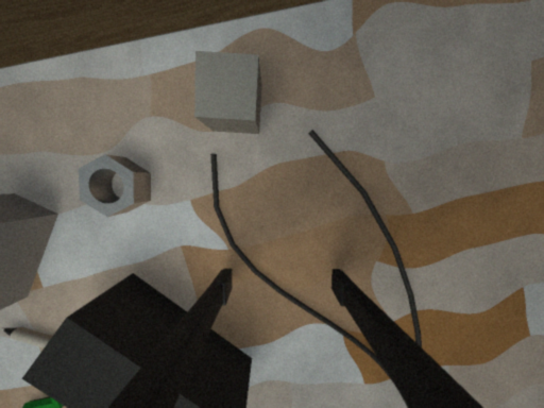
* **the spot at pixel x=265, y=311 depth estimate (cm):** 17.4
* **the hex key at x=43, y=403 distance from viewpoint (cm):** 17.9
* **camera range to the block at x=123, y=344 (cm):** 12.3
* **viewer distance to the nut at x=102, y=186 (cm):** 15.2
